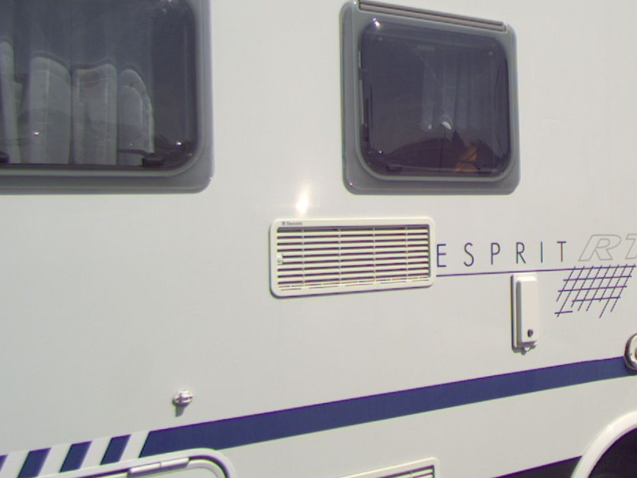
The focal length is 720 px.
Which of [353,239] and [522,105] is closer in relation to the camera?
[353,239]

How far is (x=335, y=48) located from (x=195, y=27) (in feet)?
1.15

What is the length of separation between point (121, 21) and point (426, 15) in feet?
2.56

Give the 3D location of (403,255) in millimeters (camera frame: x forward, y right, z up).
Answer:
(1996, 240, -46)

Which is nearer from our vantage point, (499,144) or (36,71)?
(36,71)

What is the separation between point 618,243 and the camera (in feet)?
7.49

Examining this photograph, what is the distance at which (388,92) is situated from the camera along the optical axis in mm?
3787

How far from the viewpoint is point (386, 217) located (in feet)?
6.45

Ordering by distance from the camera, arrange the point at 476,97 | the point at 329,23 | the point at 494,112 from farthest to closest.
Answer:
1. the point at 476,97
2. the point at 494,112
3. the point at 329,23

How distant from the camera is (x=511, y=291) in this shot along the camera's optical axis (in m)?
2.10

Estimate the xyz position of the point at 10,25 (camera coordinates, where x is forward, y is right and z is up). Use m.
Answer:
(1.73, -0.67, 0.46)

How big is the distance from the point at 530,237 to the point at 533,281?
13 cm

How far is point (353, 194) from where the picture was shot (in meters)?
1.95

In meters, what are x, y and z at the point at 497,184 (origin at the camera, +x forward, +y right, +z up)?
(2.10, 0.54, 0.15)

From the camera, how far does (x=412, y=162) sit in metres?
3.87

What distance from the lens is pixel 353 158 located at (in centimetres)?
191

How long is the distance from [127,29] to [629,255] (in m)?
1.66

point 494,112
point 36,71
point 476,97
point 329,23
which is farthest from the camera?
point 476,97

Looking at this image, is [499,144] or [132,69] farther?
[499,144]

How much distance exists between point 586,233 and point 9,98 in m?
1.63

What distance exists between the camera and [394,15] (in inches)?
77.4

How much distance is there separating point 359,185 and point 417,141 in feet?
6.70

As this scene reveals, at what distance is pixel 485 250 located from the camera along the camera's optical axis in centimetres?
208
